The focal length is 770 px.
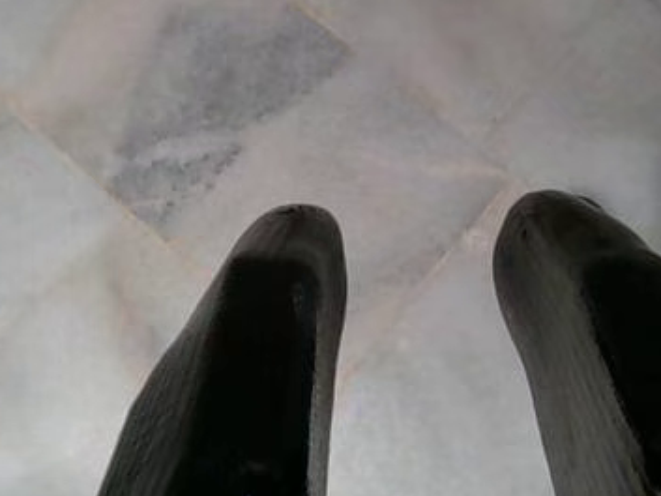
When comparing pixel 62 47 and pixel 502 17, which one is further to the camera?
pixel 62 47

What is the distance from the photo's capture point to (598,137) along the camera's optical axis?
0.61 m

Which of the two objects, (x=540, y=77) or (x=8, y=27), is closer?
(x=540, y=77)

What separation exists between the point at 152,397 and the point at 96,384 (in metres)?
0.69

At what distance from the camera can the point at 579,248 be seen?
3.10 inches

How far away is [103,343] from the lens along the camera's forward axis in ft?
2.36

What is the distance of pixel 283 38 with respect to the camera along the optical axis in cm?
66.7

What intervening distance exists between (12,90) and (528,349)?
0.74 m

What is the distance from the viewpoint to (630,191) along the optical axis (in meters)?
0.61

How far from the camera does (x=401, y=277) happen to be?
65.4 cm

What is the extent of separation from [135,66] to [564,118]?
0.39m

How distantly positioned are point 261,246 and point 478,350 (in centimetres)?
58.1

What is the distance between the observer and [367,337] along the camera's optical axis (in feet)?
2.17

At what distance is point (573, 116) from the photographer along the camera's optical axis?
616 mm

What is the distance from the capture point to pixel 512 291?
3.82 inches

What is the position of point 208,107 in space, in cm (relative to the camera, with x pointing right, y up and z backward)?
(-10.9, 12.7, -68.6)

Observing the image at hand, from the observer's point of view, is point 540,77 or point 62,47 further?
point 62,47

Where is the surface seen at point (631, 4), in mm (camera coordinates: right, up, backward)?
(249, 200, -601)

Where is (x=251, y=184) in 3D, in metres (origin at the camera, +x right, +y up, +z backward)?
(-0.069, 0.057, -0.680)

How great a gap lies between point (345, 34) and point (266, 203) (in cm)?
16.4

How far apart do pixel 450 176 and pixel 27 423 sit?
0.46m
